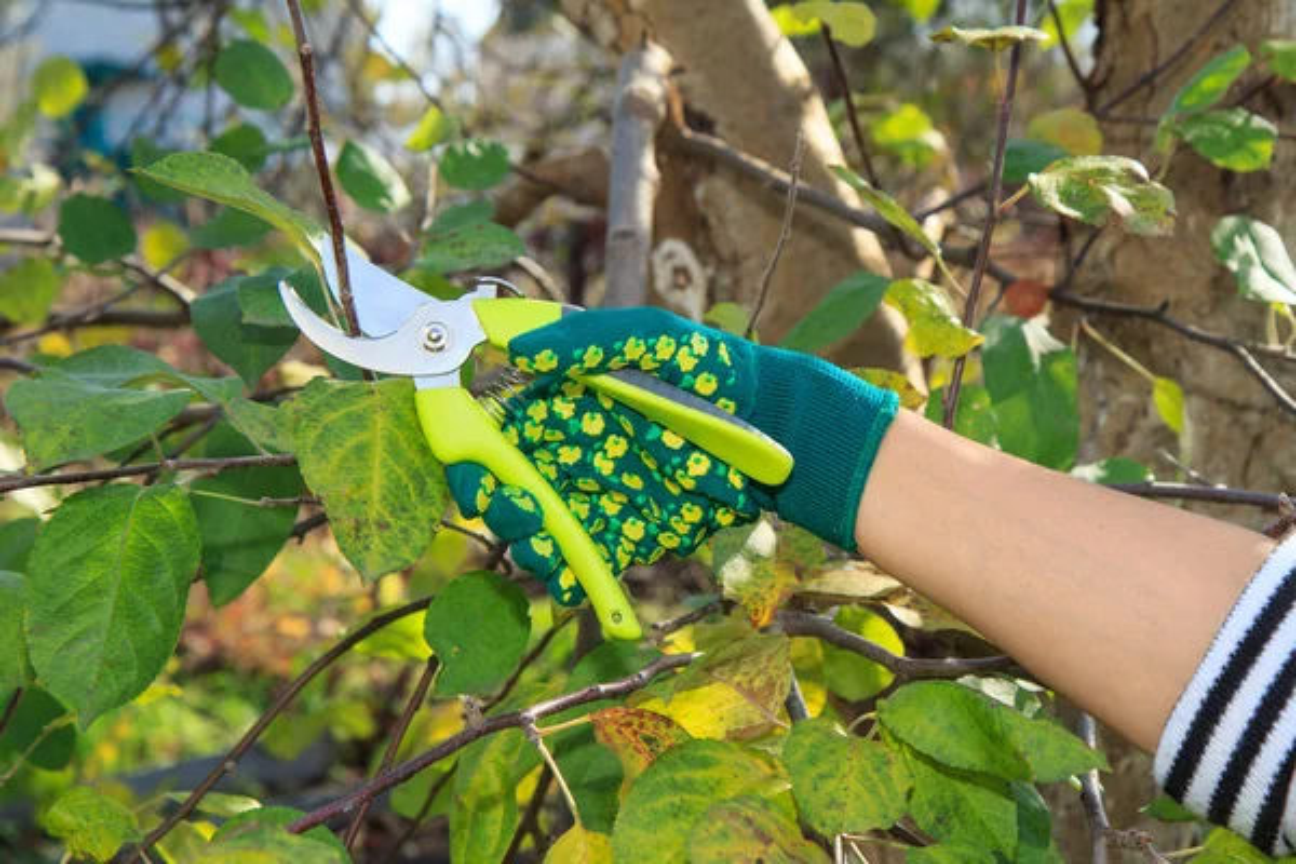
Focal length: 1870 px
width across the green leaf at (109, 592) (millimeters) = 55
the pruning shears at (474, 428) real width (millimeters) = 68
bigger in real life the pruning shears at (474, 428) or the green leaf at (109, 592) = pruning shears
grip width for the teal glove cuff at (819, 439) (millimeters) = 76
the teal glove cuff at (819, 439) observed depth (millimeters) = 721
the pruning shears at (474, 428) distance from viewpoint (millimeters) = 698
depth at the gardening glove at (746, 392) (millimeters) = 724
